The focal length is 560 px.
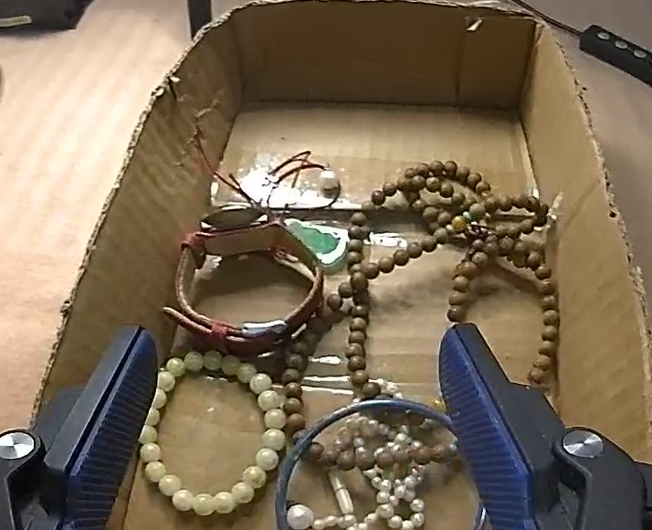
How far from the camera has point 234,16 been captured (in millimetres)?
258

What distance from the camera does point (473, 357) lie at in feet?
0.346

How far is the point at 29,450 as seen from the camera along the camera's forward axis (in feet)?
0.243

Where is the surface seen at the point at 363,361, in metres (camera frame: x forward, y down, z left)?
(0.208, 0.036, -0.014)

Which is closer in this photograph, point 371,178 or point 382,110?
point 371,178

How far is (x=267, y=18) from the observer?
26.0cm

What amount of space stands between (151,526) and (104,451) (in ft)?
0.383

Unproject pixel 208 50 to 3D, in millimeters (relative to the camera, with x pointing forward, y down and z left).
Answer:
(254, -103, 57)

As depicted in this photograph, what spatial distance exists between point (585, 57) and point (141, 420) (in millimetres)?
339

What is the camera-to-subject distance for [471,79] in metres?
0.274

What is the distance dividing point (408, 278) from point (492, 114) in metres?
0.111

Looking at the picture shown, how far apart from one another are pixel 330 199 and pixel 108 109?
16.4cm

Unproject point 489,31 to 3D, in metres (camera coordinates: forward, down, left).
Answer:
(0.249, -0.112, -0.082)

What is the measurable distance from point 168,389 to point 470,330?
0.133m

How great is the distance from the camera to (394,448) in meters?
0.183

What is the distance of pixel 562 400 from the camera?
0.631ft

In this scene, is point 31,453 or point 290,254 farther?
point 290,254

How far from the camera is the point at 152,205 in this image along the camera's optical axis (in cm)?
21.5

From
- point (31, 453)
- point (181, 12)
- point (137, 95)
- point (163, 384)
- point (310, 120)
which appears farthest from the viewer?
point (181, 12)

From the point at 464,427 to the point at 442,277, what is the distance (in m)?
0.134

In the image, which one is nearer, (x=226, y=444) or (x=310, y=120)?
(x=226, y=444)

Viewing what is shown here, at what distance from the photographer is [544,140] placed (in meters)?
0.242

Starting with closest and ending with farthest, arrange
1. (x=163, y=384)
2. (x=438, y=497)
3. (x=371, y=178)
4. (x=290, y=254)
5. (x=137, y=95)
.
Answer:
1. (x=438, y=497)
2. (x=163, y=384)
3. (x=290, y=254)
4. (x=371, y=178)
5. (x=137, y=95)
